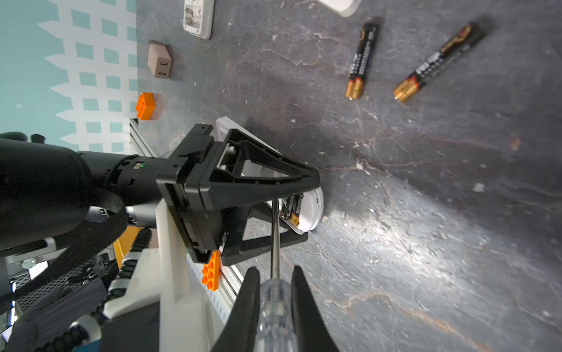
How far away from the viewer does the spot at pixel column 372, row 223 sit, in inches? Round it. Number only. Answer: 6
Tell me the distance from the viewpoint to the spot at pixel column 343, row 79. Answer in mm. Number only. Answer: 148
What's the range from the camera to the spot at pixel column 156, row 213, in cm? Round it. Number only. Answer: 13
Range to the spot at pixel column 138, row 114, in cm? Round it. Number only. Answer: 45
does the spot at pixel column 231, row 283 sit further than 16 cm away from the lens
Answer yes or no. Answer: yes
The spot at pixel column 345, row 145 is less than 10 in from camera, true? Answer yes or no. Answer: yes
